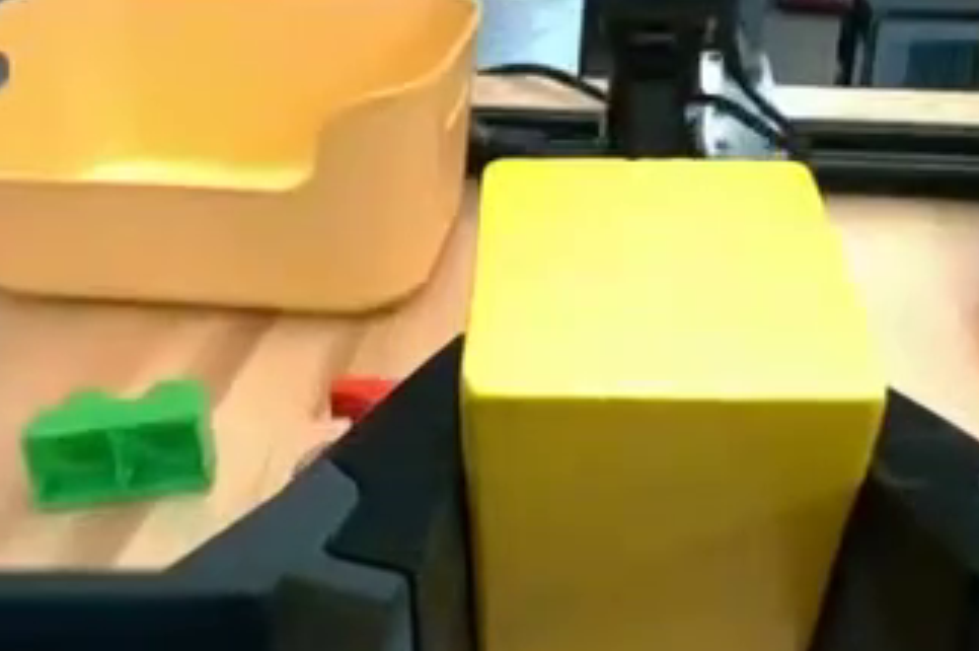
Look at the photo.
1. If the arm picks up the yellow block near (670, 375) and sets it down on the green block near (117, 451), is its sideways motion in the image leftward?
Yes
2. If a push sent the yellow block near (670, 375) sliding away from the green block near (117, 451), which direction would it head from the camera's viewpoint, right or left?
Right
